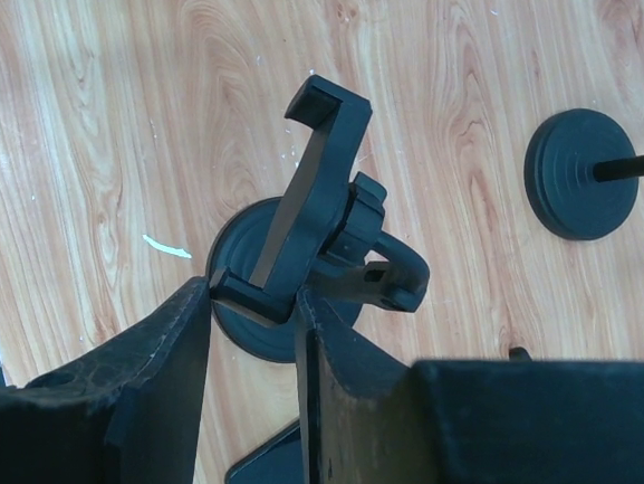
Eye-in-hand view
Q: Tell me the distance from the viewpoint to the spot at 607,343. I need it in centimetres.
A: 45.4 centimetres
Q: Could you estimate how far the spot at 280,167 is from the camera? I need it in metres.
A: 0.335 metres
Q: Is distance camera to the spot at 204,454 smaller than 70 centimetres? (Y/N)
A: Y
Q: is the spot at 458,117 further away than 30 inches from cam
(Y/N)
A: N
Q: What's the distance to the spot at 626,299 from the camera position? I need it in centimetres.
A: 46.3 centimetres
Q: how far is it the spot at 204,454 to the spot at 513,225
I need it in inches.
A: 11.8 inches
